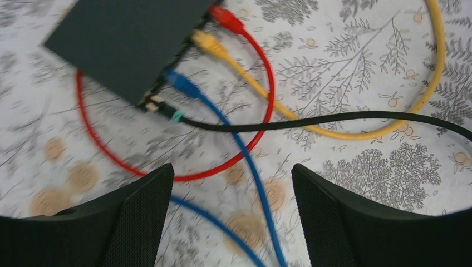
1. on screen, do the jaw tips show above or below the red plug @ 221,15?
The jaw tips appear below the red plug @ 221,15 in the photo.
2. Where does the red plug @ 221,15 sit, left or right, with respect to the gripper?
Looks like left.
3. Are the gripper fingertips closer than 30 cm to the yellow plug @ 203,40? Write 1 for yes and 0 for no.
1
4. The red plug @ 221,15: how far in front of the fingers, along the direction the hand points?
0.139 m more.
